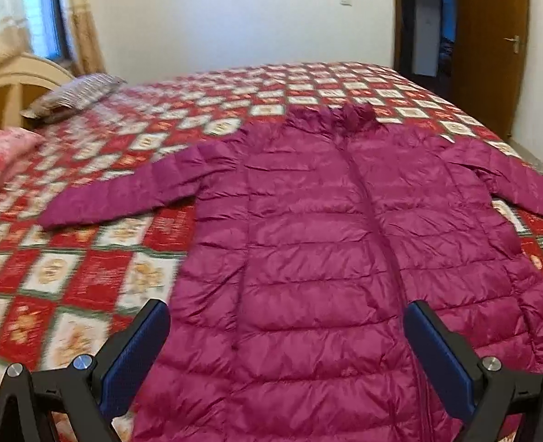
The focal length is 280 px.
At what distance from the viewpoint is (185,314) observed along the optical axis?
0.24 m

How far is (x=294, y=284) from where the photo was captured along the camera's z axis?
10.17 inches

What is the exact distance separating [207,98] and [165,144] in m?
0.37

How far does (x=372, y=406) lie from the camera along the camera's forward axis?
0.17 meters

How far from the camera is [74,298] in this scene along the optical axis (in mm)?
266

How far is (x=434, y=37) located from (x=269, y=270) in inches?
182.40

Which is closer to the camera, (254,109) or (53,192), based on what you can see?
(53,192)

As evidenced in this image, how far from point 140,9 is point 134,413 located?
2.57 m

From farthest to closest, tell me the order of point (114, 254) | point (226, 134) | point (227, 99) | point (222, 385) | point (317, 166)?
point (227, 99), point (226, 134), point (317, 166), point (114, 254), point (222, 385)

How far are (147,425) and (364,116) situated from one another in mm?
591

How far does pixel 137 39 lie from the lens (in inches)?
71.26

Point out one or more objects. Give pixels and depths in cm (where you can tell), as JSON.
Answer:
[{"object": "striped pillow", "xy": [72, 97], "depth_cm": 107.8}, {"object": "cream headboard", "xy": [12, 97]}, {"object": "bed", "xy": [53, 271], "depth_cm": 29.8}, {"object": "magenta puffer coat", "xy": [329, 262], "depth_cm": 27.3}]

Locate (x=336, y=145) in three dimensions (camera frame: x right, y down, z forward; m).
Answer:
(0.115, -0.135, 0.486)

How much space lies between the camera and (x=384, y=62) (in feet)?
6.83

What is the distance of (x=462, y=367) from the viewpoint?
0.198 ft

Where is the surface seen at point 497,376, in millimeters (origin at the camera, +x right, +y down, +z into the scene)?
(63, 44, 51)

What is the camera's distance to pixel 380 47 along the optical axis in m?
2.00

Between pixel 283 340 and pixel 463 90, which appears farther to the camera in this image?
pixel 463 90
